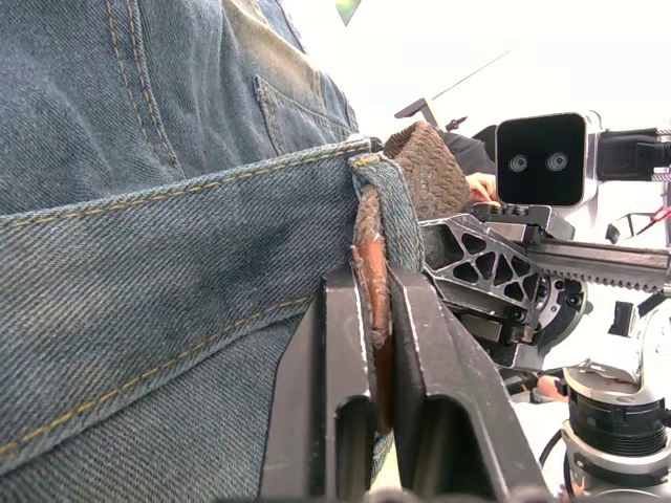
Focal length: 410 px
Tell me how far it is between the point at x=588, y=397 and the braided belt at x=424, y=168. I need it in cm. 22.1 cm
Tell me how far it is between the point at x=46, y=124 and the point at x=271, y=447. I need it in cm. 9.3 cm
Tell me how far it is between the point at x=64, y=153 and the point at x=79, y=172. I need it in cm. 0.5 cm
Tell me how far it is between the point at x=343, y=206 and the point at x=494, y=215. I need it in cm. 8.3 cm
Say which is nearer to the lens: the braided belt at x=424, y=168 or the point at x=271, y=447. The point at x=271, y=447
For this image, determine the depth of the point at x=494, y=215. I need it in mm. 168 mm
